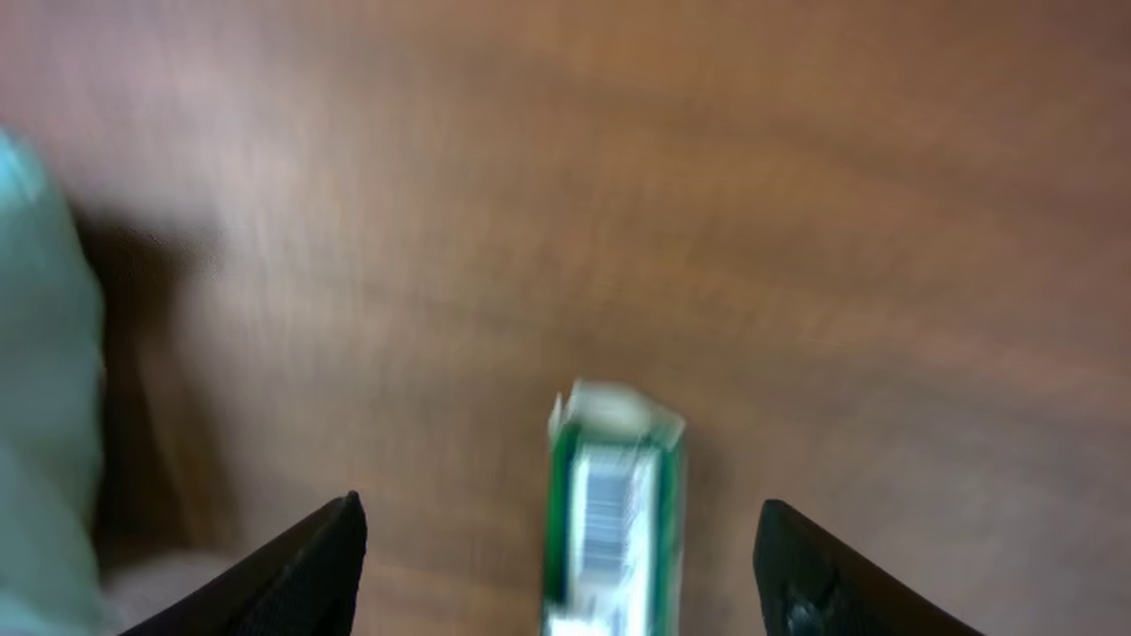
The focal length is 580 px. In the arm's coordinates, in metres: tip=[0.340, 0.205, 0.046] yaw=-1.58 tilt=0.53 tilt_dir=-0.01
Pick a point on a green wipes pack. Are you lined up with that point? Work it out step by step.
Green wipes pack: at (630, 562)
Spot straight below the gripper: (560, 476)
Error right in the image ~ 0.016 m
Error up in the image ~ -0.018 m
Image right, in the arm's axes = (cos(yaw), sin(yaw)) = (cos(-1.58), sin(-1.58)) = (-0.009, -1.000)
Image up, in the arm's axes = (-sin(yaw), cos(yaw)) = (1.000, -0.009)
Move = error right * image right + error up * image up = 0.016 * (-0.009, -1.000) + (-0.018) * (1.000, -0.009) = (-0.018, -0.016) m
Target = tip + move = (0.340, 0.205) + (-0.018, -0.016) = (0.322, 0.189) m
Distance to move = sqrt((-0.018)**2 + (-0.016)**2) = 0.024 m
Lined up (within 0.02 m)? 0.024 >= 0.02, so no
